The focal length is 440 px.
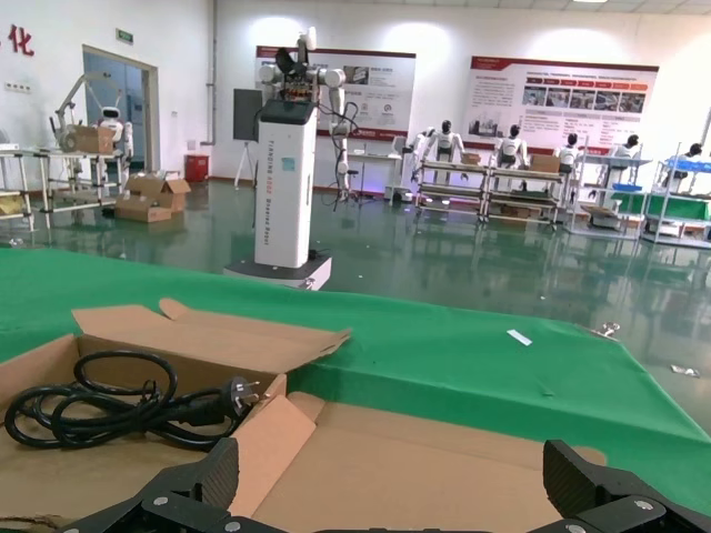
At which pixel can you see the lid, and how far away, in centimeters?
(444, 455), 40.7 centimeters

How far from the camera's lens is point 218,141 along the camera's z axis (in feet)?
23.070

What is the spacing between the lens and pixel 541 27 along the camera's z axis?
19.166 feet

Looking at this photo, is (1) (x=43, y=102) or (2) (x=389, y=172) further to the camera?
(2) (x=389, y=172)

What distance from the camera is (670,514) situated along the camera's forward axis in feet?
0.333

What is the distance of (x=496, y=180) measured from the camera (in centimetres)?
594.7

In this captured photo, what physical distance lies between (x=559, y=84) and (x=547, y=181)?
4.734ft

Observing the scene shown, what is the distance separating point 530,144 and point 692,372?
455.8 cm

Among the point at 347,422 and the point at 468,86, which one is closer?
the point at 347,422

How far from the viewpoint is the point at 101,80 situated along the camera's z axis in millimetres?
5336

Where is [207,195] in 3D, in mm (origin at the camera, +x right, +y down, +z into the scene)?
(-2133, -1038, 6151)

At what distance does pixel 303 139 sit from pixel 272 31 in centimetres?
494.7

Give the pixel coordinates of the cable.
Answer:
(112, 405)

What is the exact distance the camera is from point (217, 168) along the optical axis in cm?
710.9

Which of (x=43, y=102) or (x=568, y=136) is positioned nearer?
(x=43, y=102)

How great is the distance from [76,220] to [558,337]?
16.476 feet

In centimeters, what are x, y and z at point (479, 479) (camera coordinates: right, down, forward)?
(10.7, 18.5, 38.0)

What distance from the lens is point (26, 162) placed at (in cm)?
453.4

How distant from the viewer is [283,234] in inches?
102.77
